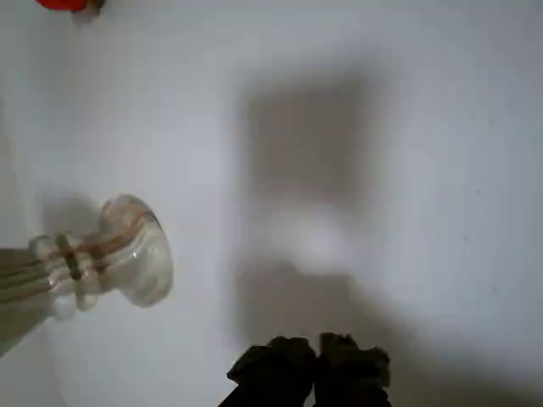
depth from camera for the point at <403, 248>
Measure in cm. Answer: I'd estimate 10.9 centimeters.
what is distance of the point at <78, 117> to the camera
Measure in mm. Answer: Close to 224 millimeters.
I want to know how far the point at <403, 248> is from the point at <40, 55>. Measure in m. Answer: They're about 0.295 meters apart.
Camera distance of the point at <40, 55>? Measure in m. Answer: 0.235 meters.
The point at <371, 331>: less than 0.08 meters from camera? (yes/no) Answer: No
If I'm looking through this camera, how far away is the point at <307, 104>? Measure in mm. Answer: Its depth is about 117 millimeters.
